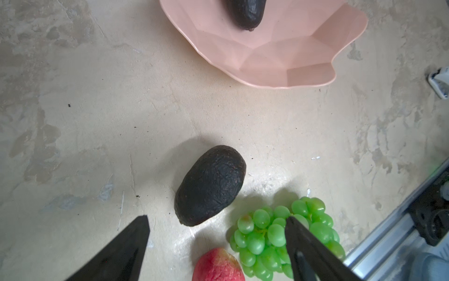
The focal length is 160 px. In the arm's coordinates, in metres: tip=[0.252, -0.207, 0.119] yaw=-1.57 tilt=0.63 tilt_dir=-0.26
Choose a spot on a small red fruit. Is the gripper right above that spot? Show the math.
Small red fruit: pixel (217, 266)
Where the gripper would land: (203, 202)
Error right in the picture ≈ 0.017 m
Error up in the picture ≈ -0.061 m
Picture right, in the arm's axes = (cos(yaw), sin(yaw)) = (cos(-1.57), sin(-1.57)) = (0.001, -1.000)
Picture up, in the arm's axes = (-sin(yaw), cos(yaw)) = (1.000, 0.001)
Move = error right × picture right + error up × picture up = 0.017 × (0.001, -1.000) + (-0.061) × (1.000, 0.001) = (-0.061, -0.017) m
Goal = tip + move = (0.252, -0.207) + (-0.061, -0.017) = (0.191, -0.224) m
Length of the move = √((-0.061)² + (-0.017)²) = 0.063 m
Lined up (within 0.02 m)? 0.063 ≥ 0.02, so no
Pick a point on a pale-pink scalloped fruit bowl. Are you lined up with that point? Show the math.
Pale-pink scalloped fruit bowl: pixel (281, 56)
Where the gripper would land: (203, 202)
Error right in the picture ≈ 0.112 m
Error up in the picture ≈ 0.172 m
Picture right, in the arm's axes = (cos(yaw), sin(yaw)) = (cos(-1.57), sin(-1.57)) = (0.001, -1.000)
Picture up, in the arm's axes = (-sin(yaw), cos(yaw)) = (1.000, 0.001)
Move = error right × picture right + error up × picture up = 0.112 × (0.001, -1.000) + 0.172 × (1.000, 0.001) = (0.172, -0.112) m
Goal = tip + move = (0.252, -0.207) + (0.172, -0.112) = (0.424, -0.319) m
Length of the move = √(0.172² + (-0.112)²) = 0.205 m
Lined up (within 0.02 m)? 0.205 ≥ 0.02, so no
